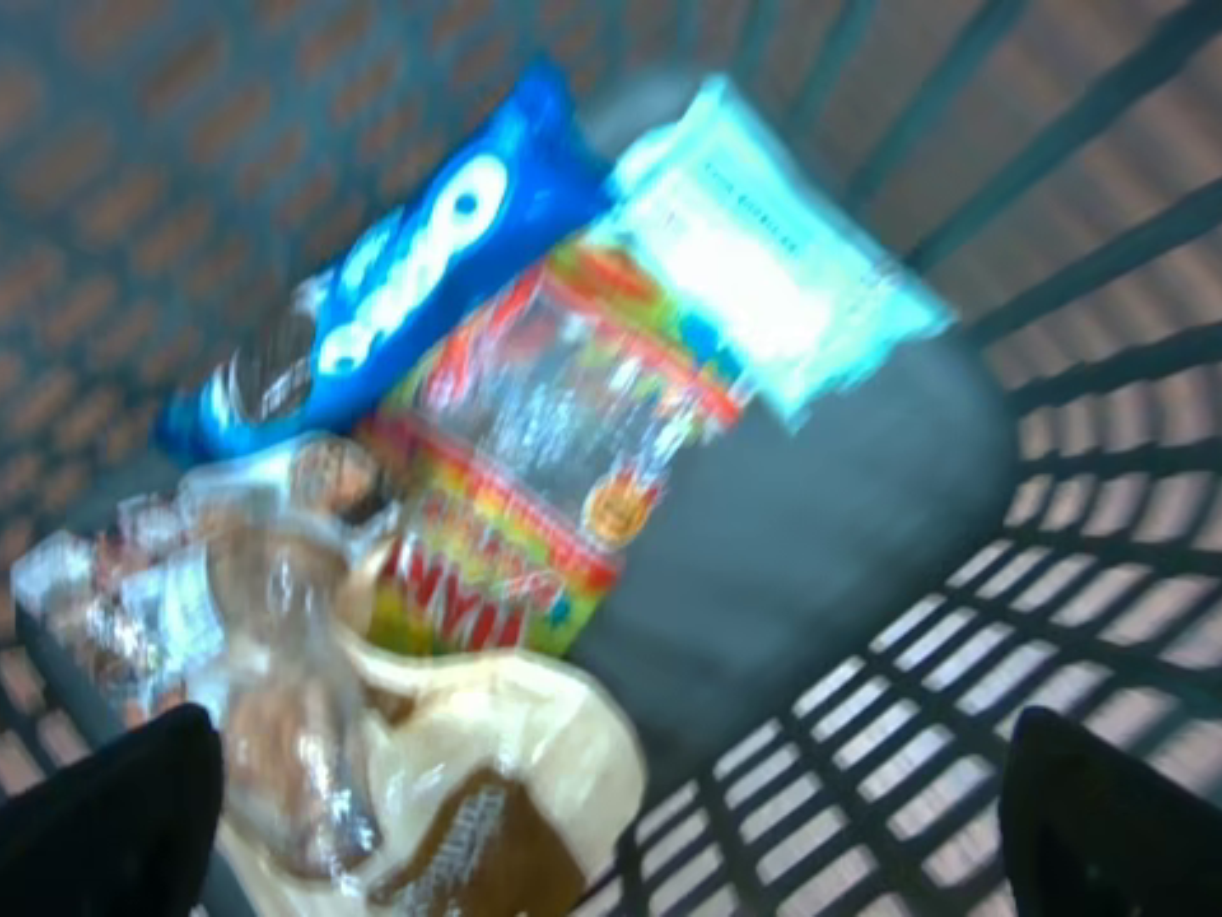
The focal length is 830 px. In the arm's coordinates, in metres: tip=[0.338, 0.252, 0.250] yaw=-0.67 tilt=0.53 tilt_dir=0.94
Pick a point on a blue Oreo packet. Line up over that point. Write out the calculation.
Blue Oreo packet: at (512, 192)
Where the gripper would land: (608, 591)
Gap right in the image ≈ -0.035 m
Gap up in the image ≈ 0.143 m
Image right, in the arm's axes = (cos(yaw), sin(yaw)) = (cos(-0.67), sin(-0.67)) = (0.784, -0.621)
Image up, in the arm's axes = (-sin(yaw), cos(yaw)) = (0.621, 0.784)
Move = gap right × image right + gap up × image up = -0.035 × (0.784, -0.621) + 0.143 × (0.621, 0.784) = (0.061, 0.134) m
New position = tip + move = (0.338, 0.252) + (0.061, 0.134) = (0.399, 0.386) m
Distance to move = √(0.061² + 0.134²) = 0.147 m
Lined up before moving (within 0.02 m)? 0.147 ≥ 0.02, so no
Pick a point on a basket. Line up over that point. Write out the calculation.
Basket: at (1095, 510)
Where the gripper would land: (608, 591)
Gap right in the image ≈ 0.156 m
Gap up in the image ≈ 0.033 m
Image right, in the arm's axes = (cos(yaw), sin(yaw)) = (cos(-0.67), sin(-0.67)) = (0.784, -0.621)
Image up, in the arm's axes = (-sin(yaw), cos(yaw)) = (0.621, 0.784)
Move = gap right × image right + gap up × image up = 0.156 × (0.784, -0.621) + 0.033 × (0.621, 0.784) = (0.143, -0.071) m
New position = tip + move = (0.338, 0.252) + (0.143, -0.071) = (0.481, 0.181) m
Distance to move = √(0.143² + (-0.071)²) = 0.160 m
Lined up before moving (within 0.02 m)? 0.160 ≥ 0.02, so no
